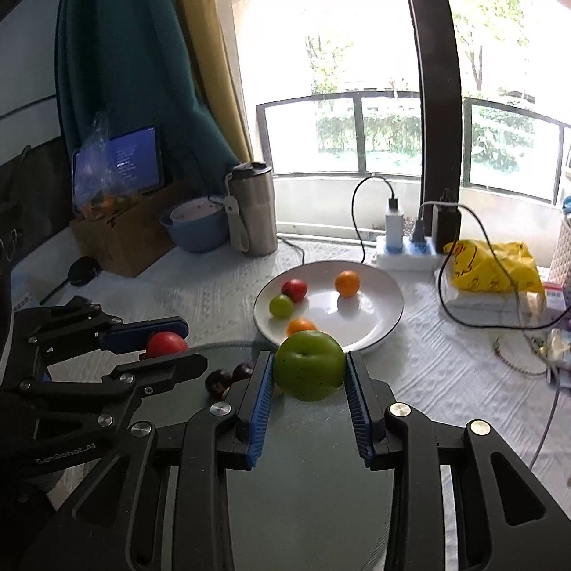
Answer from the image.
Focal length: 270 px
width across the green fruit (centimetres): 3
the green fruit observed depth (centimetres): 11
